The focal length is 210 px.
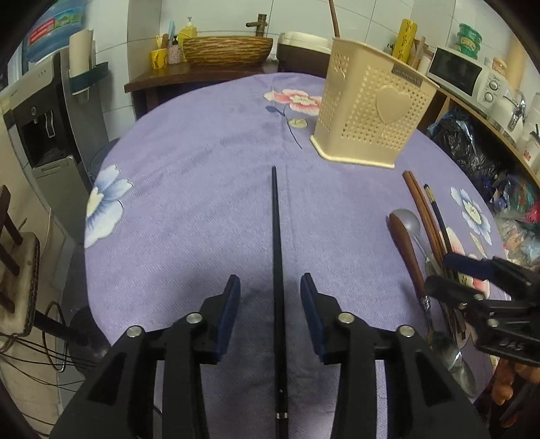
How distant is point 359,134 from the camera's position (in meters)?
0.220

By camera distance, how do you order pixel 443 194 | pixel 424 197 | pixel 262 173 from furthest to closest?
pixel 443 194, pixel 424 197, pixel 262 173

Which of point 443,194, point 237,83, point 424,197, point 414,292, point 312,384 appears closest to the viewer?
point 312,384

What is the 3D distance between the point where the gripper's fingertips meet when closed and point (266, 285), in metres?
0.011

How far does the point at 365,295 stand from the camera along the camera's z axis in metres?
0.143

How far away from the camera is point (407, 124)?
207mm

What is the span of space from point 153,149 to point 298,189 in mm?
186

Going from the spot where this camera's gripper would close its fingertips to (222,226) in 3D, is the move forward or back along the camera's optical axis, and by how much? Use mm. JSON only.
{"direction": "forward", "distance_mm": 33}

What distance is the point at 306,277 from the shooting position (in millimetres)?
114

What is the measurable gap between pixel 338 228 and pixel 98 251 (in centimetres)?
21.3

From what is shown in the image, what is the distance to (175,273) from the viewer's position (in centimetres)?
13.3

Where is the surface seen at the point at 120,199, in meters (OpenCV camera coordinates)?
(-0.146, -0.027, 0.162)

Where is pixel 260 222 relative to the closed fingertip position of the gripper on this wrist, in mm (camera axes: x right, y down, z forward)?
(-8, -38, 40)

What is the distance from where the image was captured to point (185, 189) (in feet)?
0.596

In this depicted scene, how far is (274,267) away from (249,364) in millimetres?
71

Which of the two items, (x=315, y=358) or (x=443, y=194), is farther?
(x=443, y=194)

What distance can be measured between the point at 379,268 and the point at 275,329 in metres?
0.103

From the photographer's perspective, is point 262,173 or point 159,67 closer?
point 262,173

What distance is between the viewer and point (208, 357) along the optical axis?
0.064 m

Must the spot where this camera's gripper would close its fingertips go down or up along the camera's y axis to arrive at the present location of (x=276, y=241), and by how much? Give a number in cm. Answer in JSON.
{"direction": "up", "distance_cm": 2.3}

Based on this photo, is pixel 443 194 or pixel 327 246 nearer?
pixel 327 246

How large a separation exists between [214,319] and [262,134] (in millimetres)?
244

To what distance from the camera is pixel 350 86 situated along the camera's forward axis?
0.167 metres

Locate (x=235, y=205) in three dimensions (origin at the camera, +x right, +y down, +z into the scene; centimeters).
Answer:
(-3.1, -1.8, 17.8)

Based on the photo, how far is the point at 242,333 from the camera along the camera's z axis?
4.59 inches

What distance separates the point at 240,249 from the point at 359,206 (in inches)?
5.20

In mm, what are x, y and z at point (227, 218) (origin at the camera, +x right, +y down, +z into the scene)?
(-36, -7, 169)
